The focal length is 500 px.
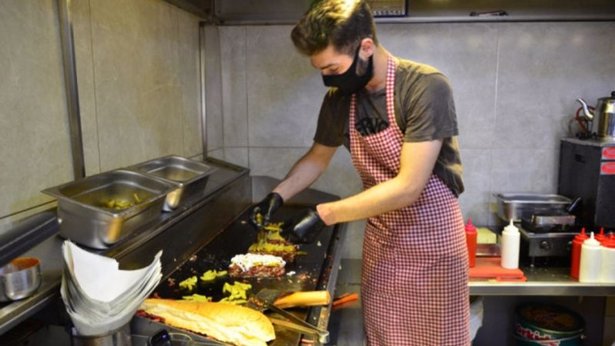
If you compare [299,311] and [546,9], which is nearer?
[299,311]

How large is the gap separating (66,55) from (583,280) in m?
2.26

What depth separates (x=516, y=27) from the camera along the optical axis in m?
2.75

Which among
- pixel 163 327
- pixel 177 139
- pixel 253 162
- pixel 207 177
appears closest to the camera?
pixel 163 327

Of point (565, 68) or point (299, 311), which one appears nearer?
point (299, 311)

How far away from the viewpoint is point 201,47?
107 inches

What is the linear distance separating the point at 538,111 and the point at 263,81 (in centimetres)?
159

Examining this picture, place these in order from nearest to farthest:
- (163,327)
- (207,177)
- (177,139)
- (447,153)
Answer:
(163,327), (447,153), (207,177), (177,139)

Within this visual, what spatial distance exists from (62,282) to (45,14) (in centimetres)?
86

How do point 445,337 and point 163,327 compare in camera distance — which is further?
point 445,337

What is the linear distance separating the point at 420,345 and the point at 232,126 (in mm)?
1768

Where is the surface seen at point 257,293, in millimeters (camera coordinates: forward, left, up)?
(1534, 154, -373)

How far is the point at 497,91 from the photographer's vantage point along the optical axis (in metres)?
2.82

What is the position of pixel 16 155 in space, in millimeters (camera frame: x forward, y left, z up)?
(1417, 831, 50)

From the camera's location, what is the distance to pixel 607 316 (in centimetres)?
289

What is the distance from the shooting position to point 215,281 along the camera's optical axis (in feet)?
5.53

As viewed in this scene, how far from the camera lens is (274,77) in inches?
116

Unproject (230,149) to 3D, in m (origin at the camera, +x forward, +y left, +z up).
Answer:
(3.06, 0.47, 0.15)

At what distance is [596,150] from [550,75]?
1.92ft

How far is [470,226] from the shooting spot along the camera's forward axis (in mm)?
2387

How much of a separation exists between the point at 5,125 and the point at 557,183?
2.75 m

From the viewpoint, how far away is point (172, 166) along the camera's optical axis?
82.8 inches

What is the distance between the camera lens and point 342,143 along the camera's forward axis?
75.3 inches
